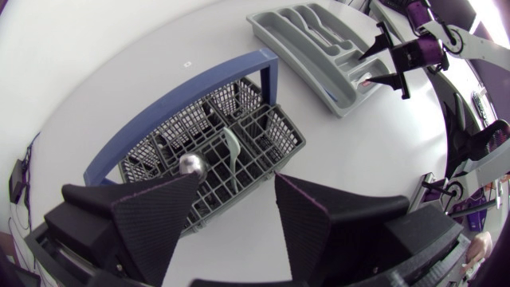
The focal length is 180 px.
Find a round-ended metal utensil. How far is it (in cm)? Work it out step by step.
Pixel: (191, 164)
Edges: (179, 159), (207, 172)
Size in the image = √((207 − 179)² + (172 − 159)²) = 31 px
Real size ≈ 3.2 cm
Depth = focal length × real size / size in the image = 180 × 3.2 / 31 = 18.6 cm
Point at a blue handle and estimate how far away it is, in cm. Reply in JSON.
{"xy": [183, 96], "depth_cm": 12.1}
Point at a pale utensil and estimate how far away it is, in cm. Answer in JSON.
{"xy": [234, 147], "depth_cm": 18.0}
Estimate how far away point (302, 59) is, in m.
0.426
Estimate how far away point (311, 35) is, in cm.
44.0
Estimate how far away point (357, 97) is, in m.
0.338
